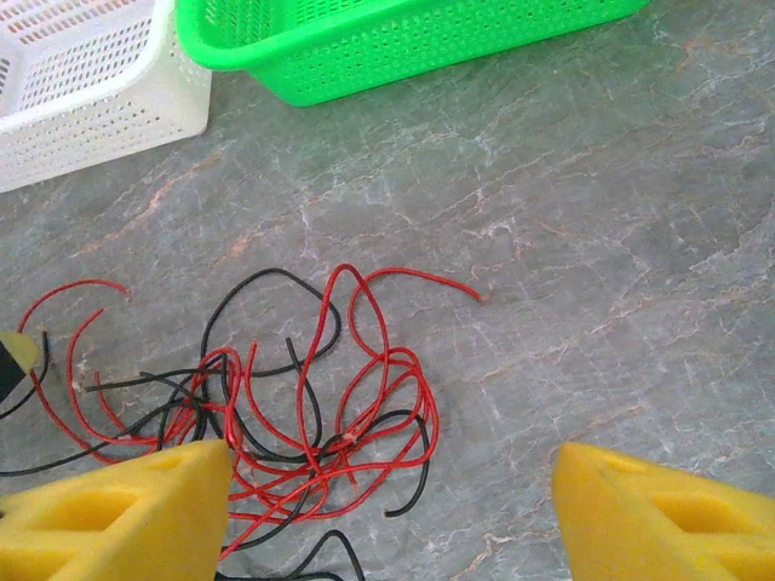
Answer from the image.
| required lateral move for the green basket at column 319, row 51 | left |
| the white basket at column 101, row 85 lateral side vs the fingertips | left |
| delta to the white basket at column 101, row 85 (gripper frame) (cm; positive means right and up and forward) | [-20.5, 5.6, 28.9] |
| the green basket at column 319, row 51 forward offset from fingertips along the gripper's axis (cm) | 29.2 |
